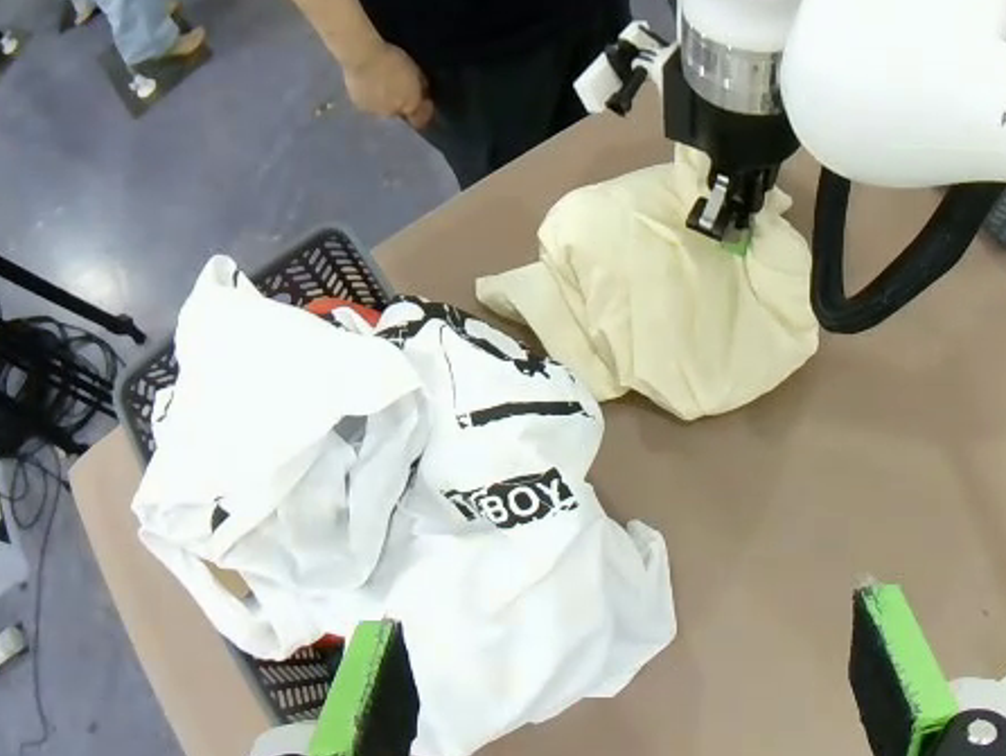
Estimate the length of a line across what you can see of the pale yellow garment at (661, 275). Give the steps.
Real span: about 21.3 cm
Edges: (576, 190), (772, 386)
Apparent span = sqrt((772 - 576)^2 + (386 - 190)^2) = 277 px
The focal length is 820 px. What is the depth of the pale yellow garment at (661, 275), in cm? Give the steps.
Distance from the camera = focal length * real span / apparent span = 820 * 21.3 / 277 = 63.1 cm
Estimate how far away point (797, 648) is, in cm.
56.4
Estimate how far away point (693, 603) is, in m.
0.58
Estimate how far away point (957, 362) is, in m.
0.62
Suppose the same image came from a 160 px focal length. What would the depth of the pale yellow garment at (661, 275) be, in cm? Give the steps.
Distance from the camera = focal length * real span / apparent span = 160 * 21.3 / 277 = 12.3 cm
